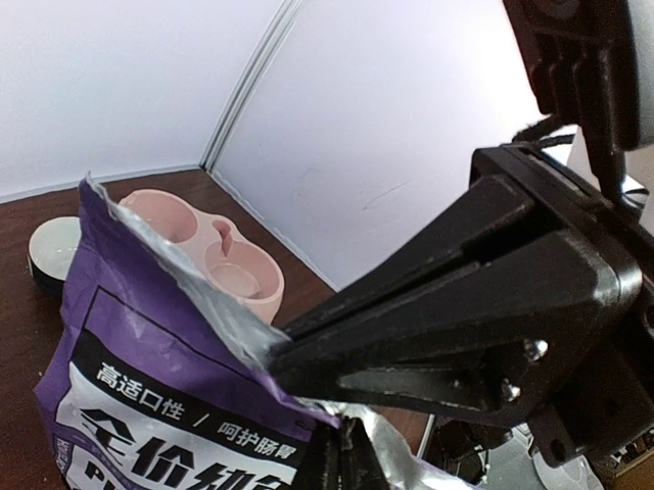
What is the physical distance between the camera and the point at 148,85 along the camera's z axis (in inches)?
19.57

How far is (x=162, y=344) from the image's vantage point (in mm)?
90

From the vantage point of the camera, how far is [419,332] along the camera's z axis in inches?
2.83

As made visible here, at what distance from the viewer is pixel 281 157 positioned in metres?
0.721

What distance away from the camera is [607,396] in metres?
0.070

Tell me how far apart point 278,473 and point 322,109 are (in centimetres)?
66.4

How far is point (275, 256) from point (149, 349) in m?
0.573

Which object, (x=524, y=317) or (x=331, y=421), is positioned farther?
(x=331, y=421)

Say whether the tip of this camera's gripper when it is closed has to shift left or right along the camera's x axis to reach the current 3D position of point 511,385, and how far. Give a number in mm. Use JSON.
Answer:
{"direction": "right", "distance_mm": 49}

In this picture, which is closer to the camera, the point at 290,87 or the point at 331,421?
the point at 331,421

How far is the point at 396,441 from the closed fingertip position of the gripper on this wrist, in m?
0.022

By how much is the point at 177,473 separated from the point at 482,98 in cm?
65.2

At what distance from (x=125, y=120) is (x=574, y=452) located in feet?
2.273

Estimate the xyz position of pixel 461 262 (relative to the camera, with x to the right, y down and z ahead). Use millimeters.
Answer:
(32, 2, 85)

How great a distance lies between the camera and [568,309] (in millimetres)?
59

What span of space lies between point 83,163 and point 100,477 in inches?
22.72

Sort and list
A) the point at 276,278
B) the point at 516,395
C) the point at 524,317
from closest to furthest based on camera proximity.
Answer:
the point at 524,317, the point at 516,395, the point at 276,278

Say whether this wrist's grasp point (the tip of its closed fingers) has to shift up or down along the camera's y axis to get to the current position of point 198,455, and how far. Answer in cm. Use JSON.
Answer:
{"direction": "down", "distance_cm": 2.0}

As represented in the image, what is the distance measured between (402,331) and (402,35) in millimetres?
658

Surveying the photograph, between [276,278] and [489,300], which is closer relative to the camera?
[489,300]

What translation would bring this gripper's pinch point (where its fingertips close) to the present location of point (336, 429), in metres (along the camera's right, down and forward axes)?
(-0.001, -0.006, -0.009)

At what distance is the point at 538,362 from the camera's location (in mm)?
75

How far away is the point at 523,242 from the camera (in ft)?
0.283

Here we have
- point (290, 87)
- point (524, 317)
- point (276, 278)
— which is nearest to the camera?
point (524, 317)

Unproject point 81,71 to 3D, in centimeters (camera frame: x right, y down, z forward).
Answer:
(-38.1, -27.6, 36.6)

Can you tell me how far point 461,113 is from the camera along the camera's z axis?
1.834 feet

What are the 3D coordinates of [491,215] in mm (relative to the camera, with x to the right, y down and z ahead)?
(41, -11, 84)
